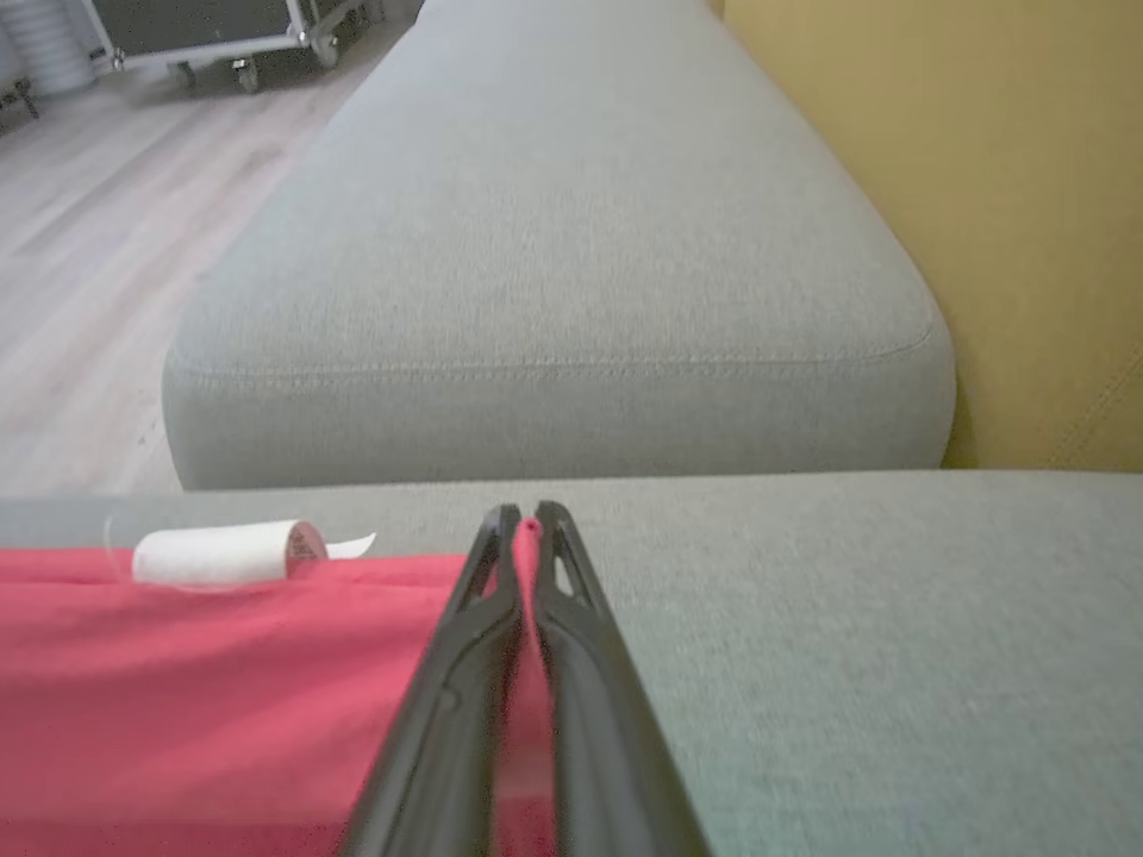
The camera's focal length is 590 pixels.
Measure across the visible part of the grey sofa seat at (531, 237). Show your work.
Physical size ≈ 49.5 cm
Edges: (232, 247), (886, 227)
Size in pixels = √((886 − 232)² + (247 − 227)²) = 654 px
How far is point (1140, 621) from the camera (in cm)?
18.9
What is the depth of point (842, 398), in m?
0.35
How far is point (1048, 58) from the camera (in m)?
0.32
